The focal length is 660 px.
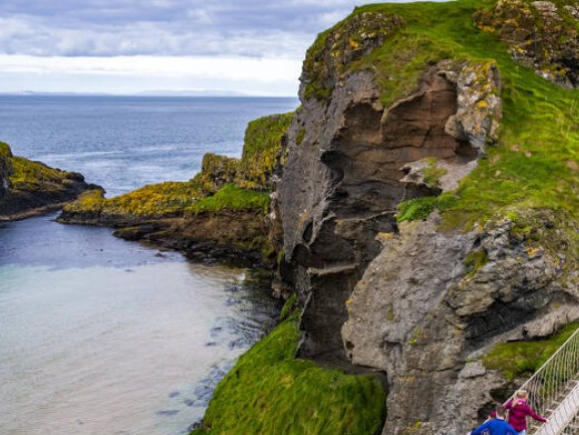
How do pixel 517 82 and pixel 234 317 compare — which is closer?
pixel 517 82

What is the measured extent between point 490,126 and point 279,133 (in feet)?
181

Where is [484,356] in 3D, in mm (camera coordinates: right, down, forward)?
(5508, 3911, 18290)

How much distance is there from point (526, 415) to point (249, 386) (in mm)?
20247

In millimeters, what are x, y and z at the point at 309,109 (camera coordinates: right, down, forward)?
(1189, -6121, 37807)

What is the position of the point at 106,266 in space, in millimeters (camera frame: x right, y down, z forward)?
(-18595, 5082, 69298)

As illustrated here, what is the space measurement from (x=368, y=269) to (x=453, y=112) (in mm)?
9866

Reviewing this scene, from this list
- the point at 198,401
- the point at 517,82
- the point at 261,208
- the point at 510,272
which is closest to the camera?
the point at 510,272

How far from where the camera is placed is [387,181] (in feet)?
102

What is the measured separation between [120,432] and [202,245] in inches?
1617

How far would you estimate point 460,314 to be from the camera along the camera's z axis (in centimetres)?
1919

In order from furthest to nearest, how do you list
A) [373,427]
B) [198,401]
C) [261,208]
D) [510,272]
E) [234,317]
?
1. [261,208]
2. [234,317]
3. [198,401]
4. [373,427]
5. [510,272]

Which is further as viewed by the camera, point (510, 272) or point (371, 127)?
point (371, 127)

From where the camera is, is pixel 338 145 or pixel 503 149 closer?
pixel 503 149

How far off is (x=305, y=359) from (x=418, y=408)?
1345 cm

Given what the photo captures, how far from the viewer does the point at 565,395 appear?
14.9 m

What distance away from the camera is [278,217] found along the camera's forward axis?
55534 mm

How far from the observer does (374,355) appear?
21.4m

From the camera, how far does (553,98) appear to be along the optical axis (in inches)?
1194

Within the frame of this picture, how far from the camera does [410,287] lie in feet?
68.8

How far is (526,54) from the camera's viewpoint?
33.7 meters

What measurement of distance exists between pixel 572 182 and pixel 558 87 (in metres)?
11.7

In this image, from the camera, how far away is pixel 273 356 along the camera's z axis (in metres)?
34.2
